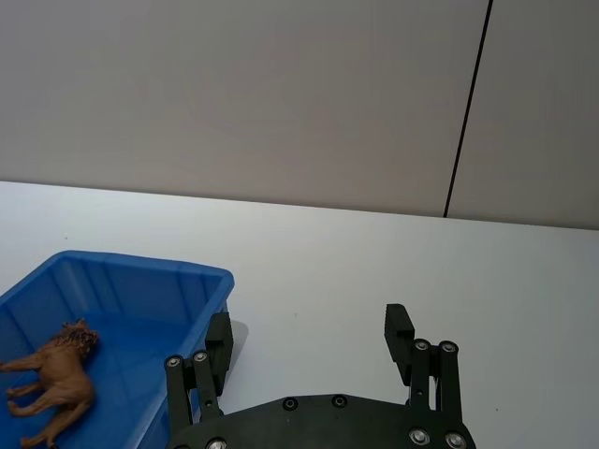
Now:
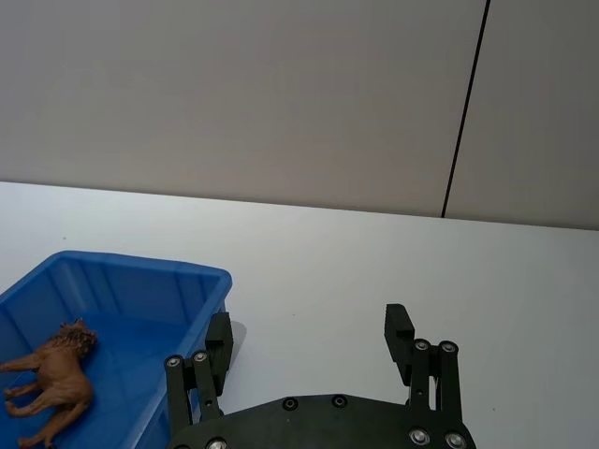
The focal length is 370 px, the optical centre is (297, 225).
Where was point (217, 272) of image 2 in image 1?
[219, 272]
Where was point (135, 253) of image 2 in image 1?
[137, 253]
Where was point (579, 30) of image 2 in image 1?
[583, 29]
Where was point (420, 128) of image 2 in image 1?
[422, 128]
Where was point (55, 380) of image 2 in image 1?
[57, 380]
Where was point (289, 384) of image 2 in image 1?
[291, 385]
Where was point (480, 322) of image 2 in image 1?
[483, 322]
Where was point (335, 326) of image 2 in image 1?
[337, 327]
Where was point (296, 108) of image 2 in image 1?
[298, 107]
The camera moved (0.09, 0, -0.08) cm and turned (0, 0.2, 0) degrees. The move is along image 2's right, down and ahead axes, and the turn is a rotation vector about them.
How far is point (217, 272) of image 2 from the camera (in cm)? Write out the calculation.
In image 1: (219, 272)
Lens distortion: small
Corrected for the turn = (219, 272) rotated by (0, -0.2, 0) degrees = (218, 272)
Disparity in x = 218 - 217 = 1 px, too small to triangulate
Estimated depth: about 32.0 cm
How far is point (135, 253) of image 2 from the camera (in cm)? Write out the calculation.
In image 1: (137, 253)
Lens distortion: small
Corrected for the turn = (137, 253) rotated by (0, -0.2, 0) degrees = (135, 253)
Disparity in x = 135 - 135 = 0 px, too small to triangulate
Estimated depth: about 46.8 cm
